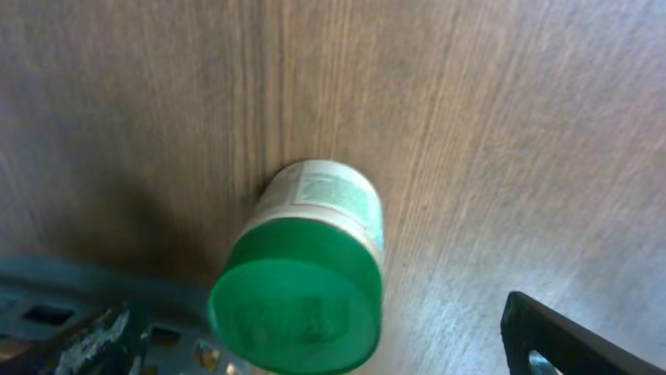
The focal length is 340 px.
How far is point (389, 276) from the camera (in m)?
0.22
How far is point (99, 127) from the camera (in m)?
0.19
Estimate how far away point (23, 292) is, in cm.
21.2
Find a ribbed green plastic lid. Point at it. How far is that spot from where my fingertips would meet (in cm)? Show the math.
Where the fingertips would meet: pixel (329, 310), depth: about 9.5 cm
Ribbed green plastic lid: pixel (295, 302), depth: about 12.0 cm
Ahead = object depth - fingertip depth = 12.0 - 9.5 = 2.5 cm
Right of the fingertips: about -1.2 cm
Down from the fingertips: about 0.6 cm
Straight-line distance = sqrt(ahead^2 + right^2 + down^2) = sqrt(2.5^2 + (-1.2)^2 + 0.6^2) = 2.8 cm
